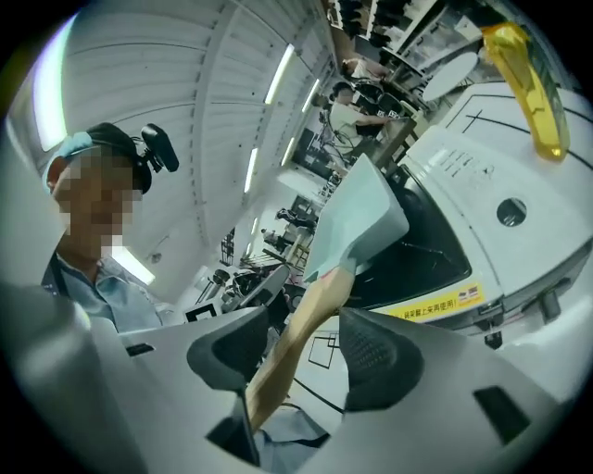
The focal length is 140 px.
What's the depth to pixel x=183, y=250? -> 9.4 feet
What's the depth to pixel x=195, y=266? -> 11.2 feet
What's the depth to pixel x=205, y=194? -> 8.1 feet
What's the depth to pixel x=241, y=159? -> 11.1 feet
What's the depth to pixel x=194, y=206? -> 8.5 feet
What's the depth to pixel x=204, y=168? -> 6.6 feet
